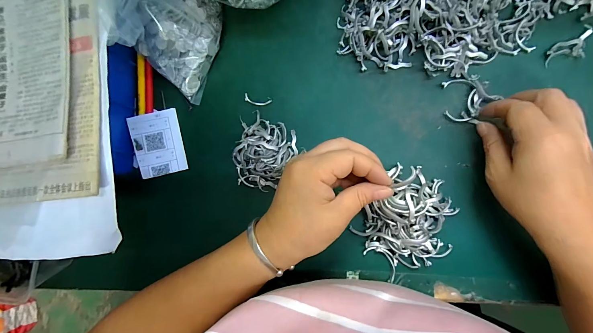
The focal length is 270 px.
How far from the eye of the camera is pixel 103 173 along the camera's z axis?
232mm

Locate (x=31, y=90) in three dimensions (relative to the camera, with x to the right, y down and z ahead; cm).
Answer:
(-22.9, -6.6, 23.1)

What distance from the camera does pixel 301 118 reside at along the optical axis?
307 mm

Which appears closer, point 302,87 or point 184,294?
point 184,294

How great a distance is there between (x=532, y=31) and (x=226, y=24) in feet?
1.11

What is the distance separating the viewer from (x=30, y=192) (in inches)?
9.18

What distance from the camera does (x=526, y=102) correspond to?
228mm

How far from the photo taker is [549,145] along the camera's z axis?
0.20m

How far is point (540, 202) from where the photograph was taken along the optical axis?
0.675ft

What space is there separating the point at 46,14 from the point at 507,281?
0.49 metres

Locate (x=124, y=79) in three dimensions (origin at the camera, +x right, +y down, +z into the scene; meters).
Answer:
(-0.198, -0.100, 0.309)

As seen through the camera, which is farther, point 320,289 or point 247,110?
point 247,110

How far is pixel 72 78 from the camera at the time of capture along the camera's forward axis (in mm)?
233

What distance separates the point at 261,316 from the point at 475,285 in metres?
0.22

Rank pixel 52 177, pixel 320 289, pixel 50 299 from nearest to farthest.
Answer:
pixel 320 289 → pixel 52 177 → pixel 50 299

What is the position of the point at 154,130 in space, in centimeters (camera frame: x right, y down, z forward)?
(-16.8, -4.3, 31.7)

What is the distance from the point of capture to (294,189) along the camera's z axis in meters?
0.19

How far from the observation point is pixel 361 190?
0.21 meters

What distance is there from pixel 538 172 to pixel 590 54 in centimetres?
17.8

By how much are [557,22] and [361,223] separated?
296 mm

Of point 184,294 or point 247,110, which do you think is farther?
point 247,110

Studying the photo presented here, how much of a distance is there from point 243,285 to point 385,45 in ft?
0.89

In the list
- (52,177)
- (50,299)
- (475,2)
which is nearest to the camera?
(52,177)
